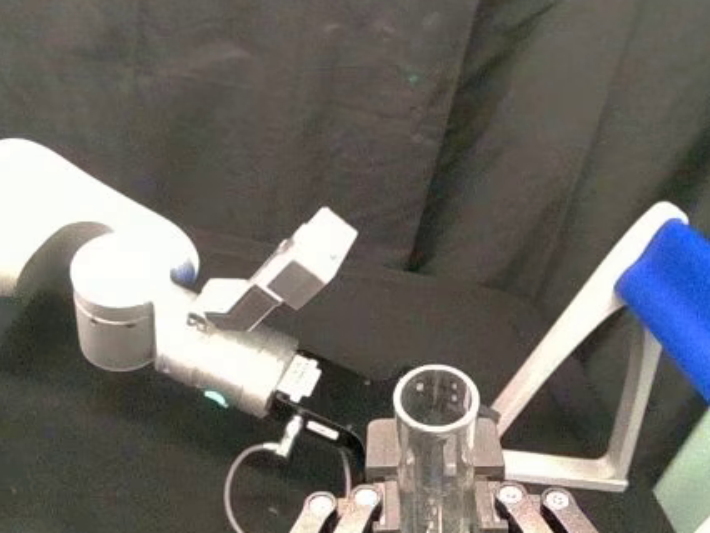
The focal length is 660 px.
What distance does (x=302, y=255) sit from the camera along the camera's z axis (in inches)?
13.10

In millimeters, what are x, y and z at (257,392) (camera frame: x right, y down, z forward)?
(-62, 80, 429)

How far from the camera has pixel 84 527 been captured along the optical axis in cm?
45.5

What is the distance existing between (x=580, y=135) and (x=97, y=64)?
0.602 metres

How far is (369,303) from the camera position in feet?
2.664

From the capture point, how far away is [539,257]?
90.6cm

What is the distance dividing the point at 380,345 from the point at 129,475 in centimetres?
31.9

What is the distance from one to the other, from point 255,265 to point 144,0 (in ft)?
1.110

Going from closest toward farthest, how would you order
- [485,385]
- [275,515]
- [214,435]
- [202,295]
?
[202,295]
[275,515]
[214,435]
[485,385]

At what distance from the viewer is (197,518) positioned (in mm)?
482

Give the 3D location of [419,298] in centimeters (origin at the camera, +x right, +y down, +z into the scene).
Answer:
(8.4, 4.1, 85.4)

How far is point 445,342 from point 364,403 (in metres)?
0.350

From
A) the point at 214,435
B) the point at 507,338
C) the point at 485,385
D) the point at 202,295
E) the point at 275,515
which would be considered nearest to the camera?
the point at 202,295

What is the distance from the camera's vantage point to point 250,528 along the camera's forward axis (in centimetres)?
48.6

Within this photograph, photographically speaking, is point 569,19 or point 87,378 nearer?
point 87,378

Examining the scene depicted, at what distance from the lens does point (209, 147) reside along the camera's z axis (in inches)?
32.79

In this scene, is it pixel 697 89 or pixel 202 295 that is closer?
pixel 202 295

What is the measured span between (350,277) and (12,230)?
0.478m

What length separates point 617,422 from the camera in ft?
1.967

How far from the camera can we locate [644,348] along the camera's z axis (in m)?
0.535

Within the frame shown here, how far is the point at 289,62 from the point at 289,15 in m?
0.054

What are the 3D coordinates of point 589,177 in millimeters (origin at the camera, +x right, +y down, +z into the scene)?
(305, -116, 837)

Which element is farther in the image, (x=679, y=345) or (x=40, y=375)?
(x=40, y=375)
